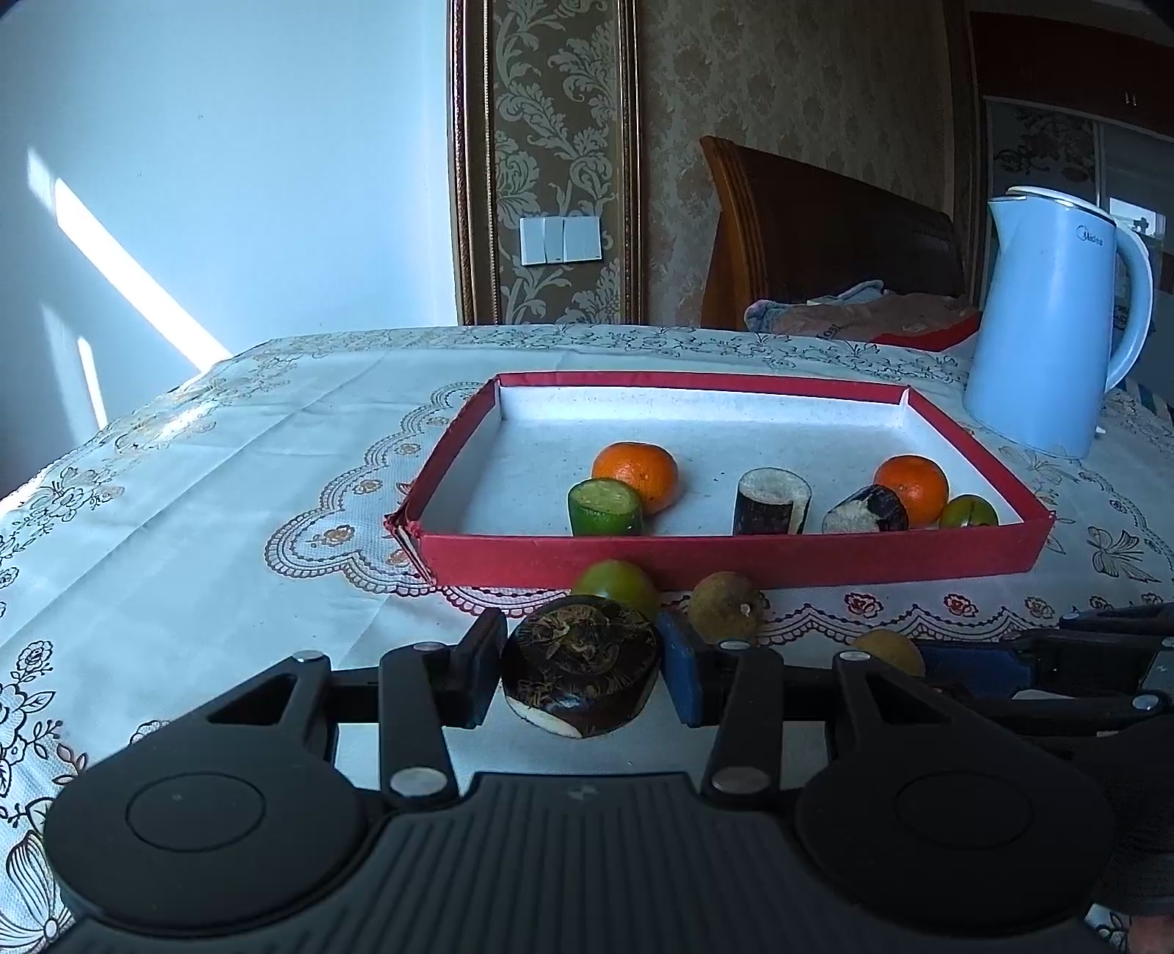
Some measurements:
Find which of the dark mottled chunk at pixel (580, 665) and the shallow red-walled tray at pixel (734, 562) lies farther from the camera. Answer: the shallow red-walled tray
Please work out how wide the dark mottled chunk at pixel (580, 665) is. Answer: 3.9 cm
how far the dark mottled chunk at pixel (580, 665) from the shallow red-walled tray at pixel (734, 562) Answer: 10.5 cm
